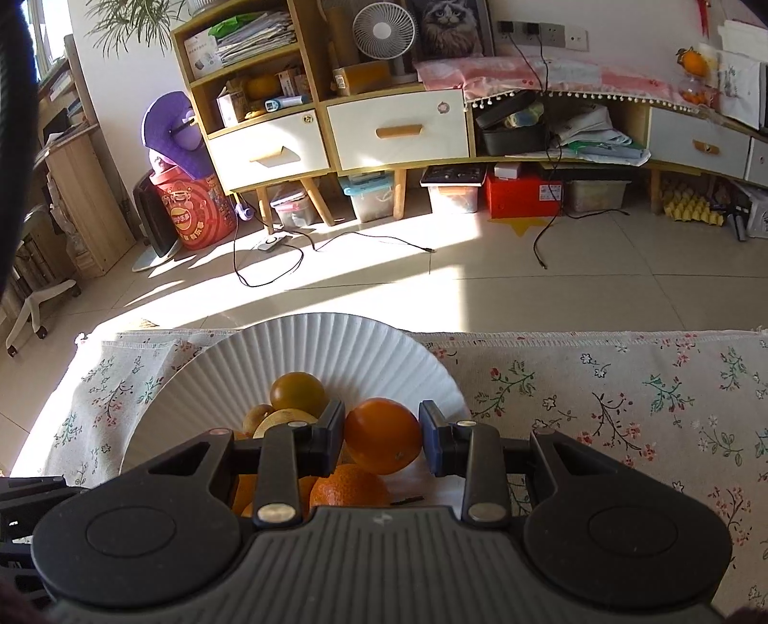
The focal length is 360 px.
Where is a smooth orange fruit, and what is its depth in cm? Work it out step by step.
Position in the image: (382, 434)
Opposite edges: (358, 405), (404, 466)
Apparent size = √((404 − 358)² + (466 − 405)²) = 76 px
Real size ≈ 3.0 cm
Distance from the camera = focal length × real size ÷ apparent size = 360 × 3.0 ÷ 76 = 14.2 cm
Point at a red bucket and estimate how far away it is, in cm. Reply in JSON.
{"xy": [198, 207], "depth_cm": 110.8}
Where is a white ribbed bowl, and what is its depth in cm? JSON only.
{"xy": [361, 358], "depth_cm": 20.9}
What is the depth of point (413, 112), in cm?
78.9
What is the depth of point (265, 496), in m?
0.060
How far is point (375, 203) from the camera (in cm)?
104.1
